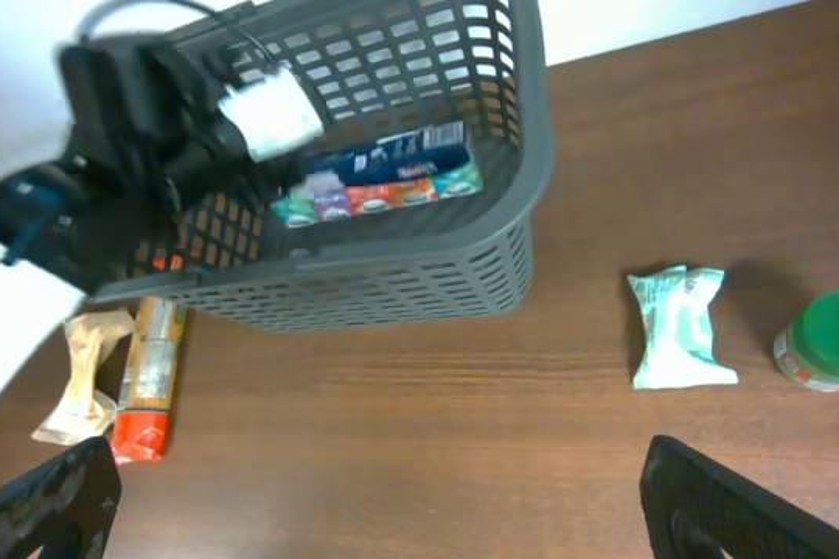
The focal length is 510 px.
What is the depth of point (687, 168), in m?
0.555
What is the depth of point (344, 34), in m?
0.508
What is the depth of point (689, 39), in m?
0.611
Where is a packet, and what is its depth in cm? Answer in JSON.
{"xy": [676, 292], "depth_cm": 47.3}
